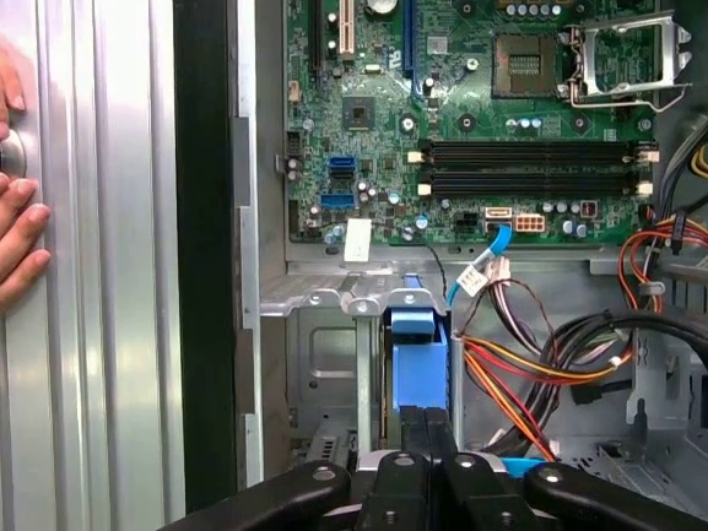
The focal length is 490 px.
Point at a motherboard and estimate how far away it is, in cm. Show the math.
Location: (463, 104)
Endpoints: (286, 94), (642, 94)
Size in pixels = 642 − 286 = 356 px
Real size ≈ 22.8 cm
Distance from the camera = focal length × real size ÷ size in pixels = 490 × 22.8 ÷ 356 = 31.4 cm
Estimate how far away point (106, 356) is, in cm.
34.7
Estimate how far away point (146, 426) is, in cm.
35.0
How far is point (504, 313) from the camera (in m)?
0.310
